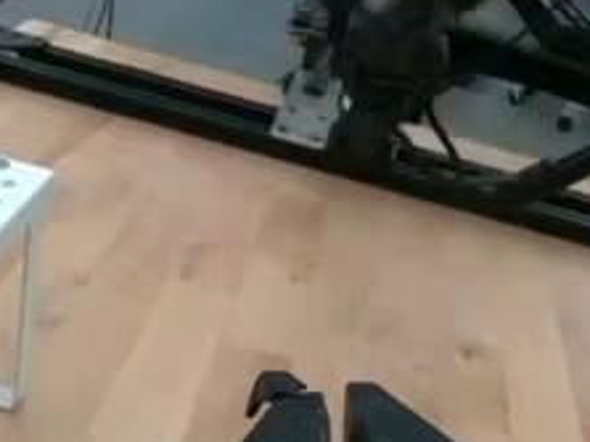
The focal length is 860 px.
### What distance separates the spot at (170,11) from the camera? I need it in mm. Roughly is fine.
about 3671 millimeters

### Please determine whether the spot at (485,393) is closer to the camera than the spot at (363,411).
nope

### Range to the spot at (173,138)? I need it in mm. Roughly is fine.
about 767 millimeters

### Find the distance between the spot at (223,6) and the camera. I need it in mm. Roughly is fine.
about 3915 millimeters

